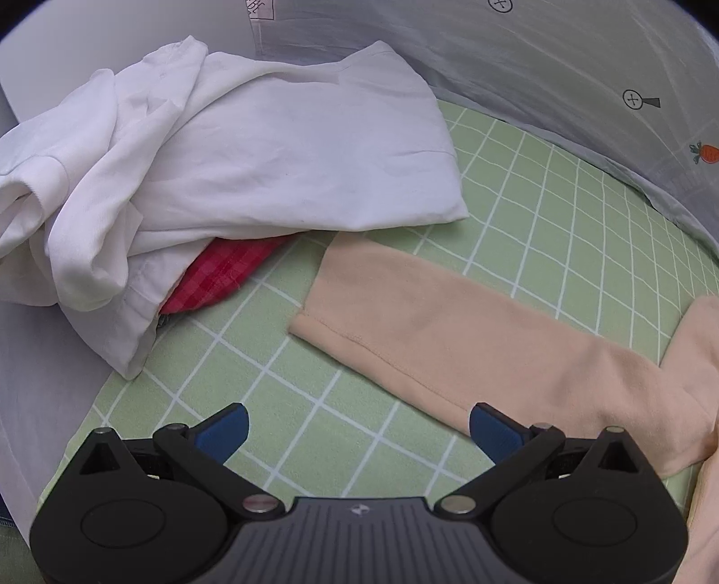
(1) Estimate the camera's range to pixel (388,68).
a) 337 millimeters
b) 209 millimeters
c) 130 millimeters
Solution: a
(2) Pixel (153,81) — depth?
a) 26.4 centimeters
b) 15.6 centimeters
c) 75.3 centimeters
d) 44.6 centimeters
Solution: b
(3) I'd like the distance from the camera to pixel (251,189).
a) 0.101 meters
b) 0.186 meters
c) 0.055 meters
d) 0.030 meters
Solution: b
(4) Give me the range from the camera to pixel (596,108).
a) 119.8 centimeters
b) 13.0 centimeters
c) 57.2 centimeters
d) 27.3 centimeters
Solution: d
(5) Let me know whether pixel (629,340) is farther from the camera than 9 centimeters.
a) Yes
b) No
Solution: a
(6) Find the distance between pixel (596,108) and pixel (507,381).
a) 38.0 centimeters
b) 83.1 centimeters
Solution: a
